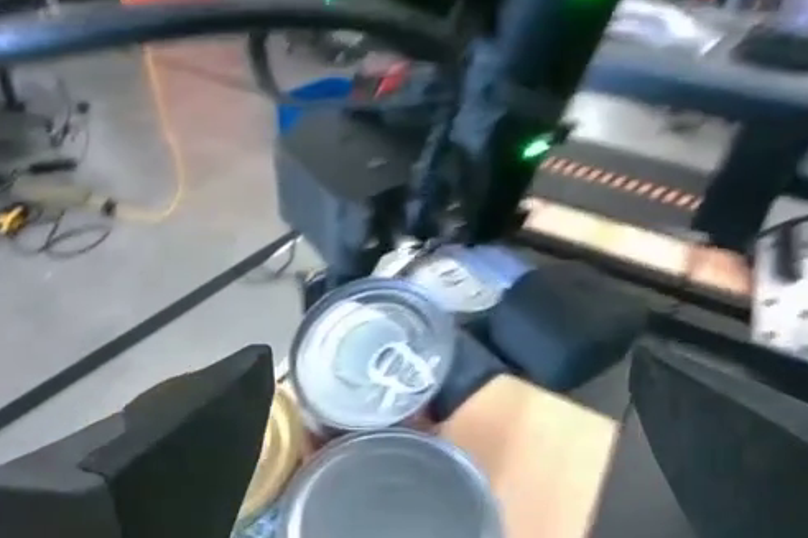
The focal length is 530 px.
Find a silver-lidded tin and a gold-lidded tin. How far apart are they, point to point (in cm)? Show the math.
Silver-lidded tin: at (389, 504), depth ≈ 21.1 cm
Gold-lidded tin: at (275, 473), depth ≈ 22.0 cm
Offset across the image ≈ 4.8 cm
Depth offset = 22.0 − 21.1 = 0.9 cm
Distance = √(offset across the image² + depth offset²) = √(4.8² + 0.9²) = 4.9 cm
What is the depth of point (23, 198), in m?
2.16
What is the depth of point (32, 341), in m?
1.53
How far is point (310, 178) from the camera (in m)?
0.18
